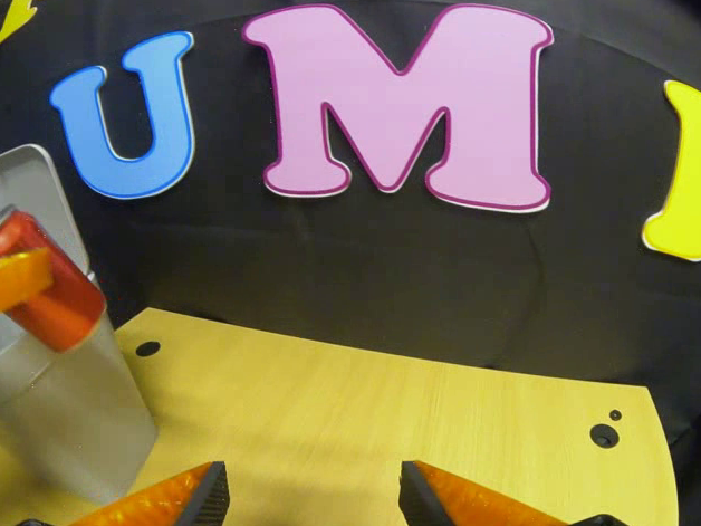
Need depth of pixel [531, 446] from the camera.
17 inches, roughly.
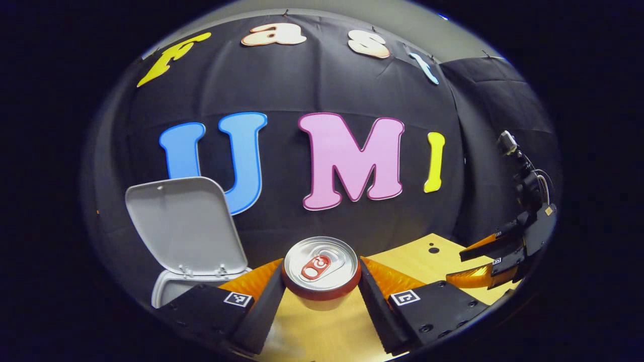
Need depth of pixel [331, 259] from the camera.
5 inches, roughly.
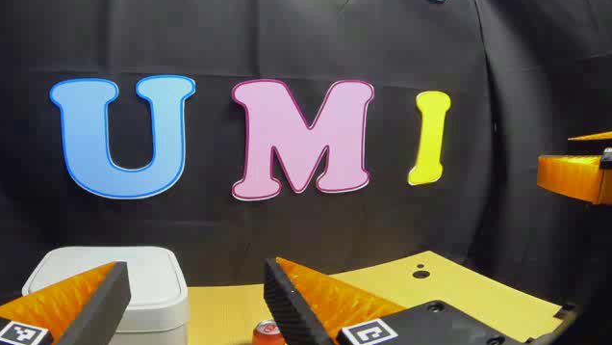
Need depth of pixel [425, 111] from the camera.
34 inches, roughly.
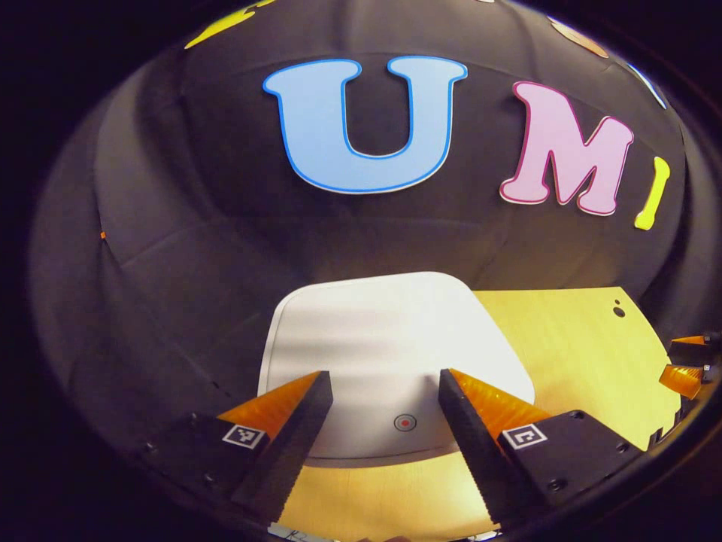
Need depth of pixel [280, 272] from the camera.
24 inches, roughly.
